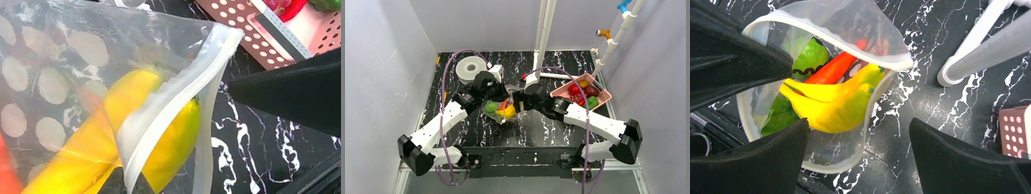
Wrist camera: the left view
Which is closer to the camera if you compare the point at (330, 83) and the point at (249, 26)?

the point at (330, 83)

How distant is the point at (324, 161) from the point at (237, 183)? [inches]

about 6.5 inches

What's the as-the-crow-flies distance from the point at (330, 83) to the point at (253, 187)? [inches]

about 12.0 inches

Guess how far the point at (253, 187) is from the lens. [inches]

about 18.4 inches

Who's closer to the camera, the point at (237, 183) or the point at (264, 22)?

the point at (264, 22)

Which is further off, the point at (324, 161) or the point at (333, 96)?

the point at (324, 161)

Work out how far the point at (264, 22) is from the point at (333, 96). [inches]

about 8.4 inches

